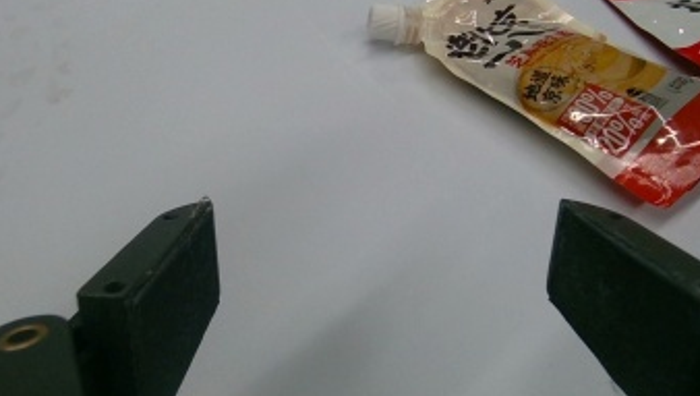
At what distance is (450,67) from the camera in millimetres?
225

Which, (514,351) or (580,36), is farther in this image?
(580,36)

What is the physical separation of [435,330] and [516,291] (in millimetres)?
33

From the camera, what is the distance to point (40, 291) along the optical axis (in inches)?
6.31

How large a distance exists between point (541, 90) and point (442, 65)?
0.055 metres

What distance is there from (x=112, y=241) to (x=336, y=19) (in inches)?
6.78

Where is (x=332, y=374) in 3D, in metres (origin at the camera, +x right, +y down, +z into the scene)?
(-0.006, 0.057, 0.144)

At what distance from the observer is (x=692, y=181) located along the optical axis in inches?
6.93

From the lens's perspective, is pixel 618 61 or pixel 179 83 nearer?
pixel 618 61

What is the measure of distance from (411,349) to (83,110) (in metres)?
0.191

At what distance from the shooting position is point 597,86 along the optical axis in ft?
0.638

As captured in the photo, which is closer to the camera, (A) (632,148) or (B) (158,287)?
(B) (158,287)

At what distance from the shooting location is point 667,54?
240 mm

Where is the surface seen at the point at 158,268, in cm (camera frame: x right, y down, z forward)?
(-3.1, 1.1, 7.1)

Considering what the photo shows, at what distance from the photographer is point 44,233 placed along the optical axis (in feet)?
0.574

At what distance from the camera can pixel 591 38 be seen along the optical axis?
0.238m

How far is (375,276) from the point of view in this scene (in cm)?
16.4

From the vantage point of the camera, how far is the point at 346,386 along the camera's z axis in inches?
5.58

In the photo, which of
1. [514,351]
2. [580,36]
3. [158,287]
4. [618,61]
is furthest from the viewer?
[580,36]

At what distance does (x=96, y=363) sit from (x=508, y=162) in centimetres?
17.3

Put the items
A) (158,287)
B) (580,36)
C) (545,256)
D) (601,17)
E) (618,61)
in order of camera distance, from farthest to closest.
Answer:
(601,17), (580,36), (618,61), (545,256), (158,287)

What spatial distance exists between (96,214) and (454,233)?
0.145 m

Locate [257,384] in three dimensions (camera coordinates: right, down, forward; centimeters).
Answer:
(-2.9, 5.9, 14.2)
